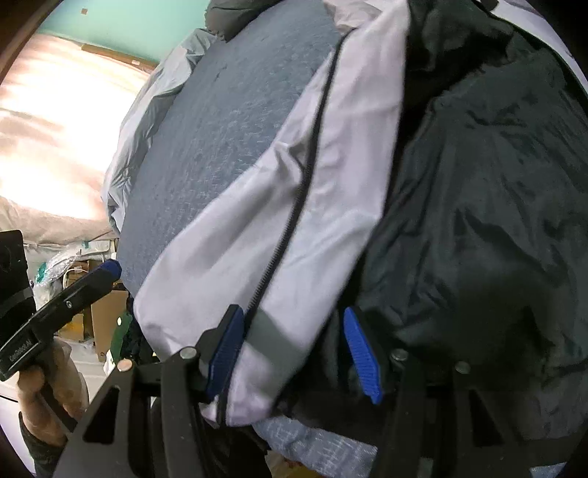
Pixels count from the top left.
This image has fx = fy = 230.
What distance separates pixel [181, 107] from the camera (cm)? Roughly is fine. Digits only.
57
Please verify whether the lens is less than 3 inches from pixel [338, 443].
no
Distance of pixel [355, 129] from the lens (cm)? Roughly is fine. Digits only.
13
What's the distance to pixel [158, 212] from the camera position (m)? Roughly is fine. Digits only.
0.43
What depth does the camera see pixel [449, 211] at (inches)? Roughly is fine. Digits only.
5
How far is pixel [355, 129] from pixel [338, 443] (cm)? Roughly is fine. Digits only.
23
